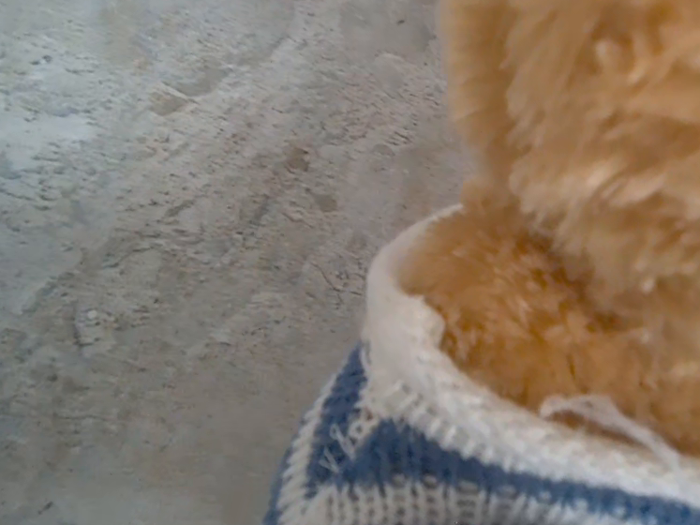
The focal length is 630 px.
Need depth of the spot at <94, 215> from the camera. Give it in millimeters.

160 mm

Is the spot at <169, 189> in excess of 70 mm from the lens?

Yes

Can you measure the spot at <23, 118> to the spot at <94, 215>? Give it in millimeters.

25 mm

